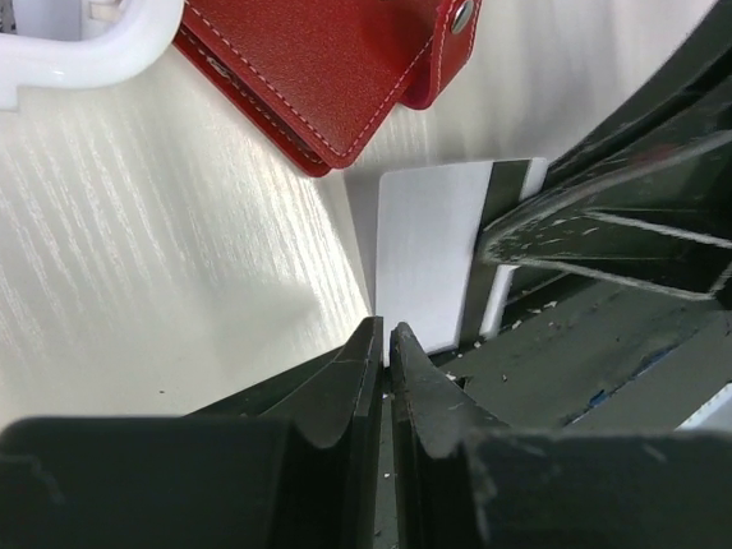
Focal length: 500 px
(1) does the surface at (353, 158) sit further than 11 cm away from the lens
Solution: Yes
(2) At what distance from the camera does the surface at (164, 155) appear? Use a full sentence.
Solution: The estimated depth of the surface at (164, 155) from the camera is 13.7 cm.
(3) Distance between the surface at (661, 252) and the surface at (59, 284) please
Use a full sentence.
Solution: The distance of the surface at (661, 252) from the surface at (59, 284) is about 18.5 cm.
